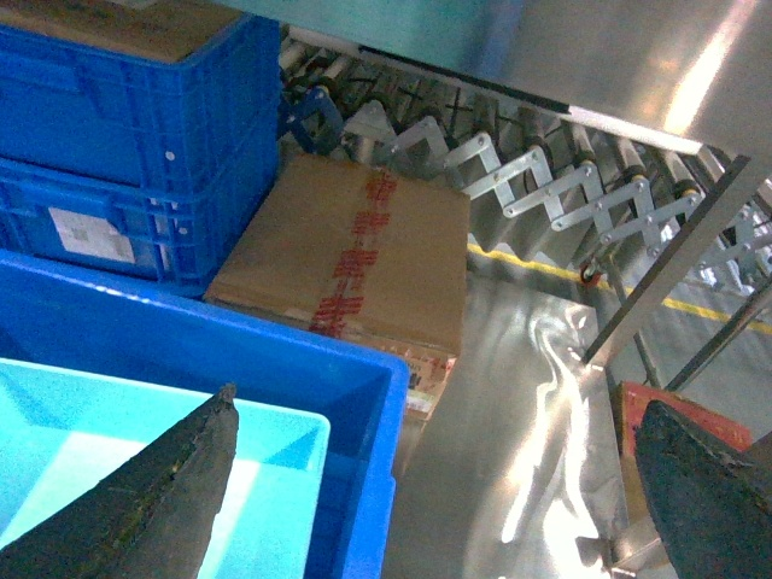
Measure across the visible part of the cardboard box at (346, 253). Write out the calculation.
Actual size: about 38.8 cm
Endpoints: (263, 207), (461, 317)
Apparent size = sqrt((461 - 263)^2 + (317 - 207)^2) = 227 px
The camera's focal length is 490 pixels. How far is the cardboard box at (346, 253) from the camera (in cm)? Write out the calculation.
Distance from the camera = focal length * actual size / apparent size = 490 * 38.8 / 227 = 83.8 cm
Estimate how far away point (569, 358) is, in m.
0.980
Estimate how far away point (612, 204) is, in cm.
98.6
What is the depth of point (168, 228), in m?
0.615
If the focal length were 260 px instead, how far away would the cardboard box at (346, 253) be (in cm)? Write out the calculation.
Distance from the camera = focal length * actual size / apparent size = 260 * 38.8 / 227 = 44.4 cm
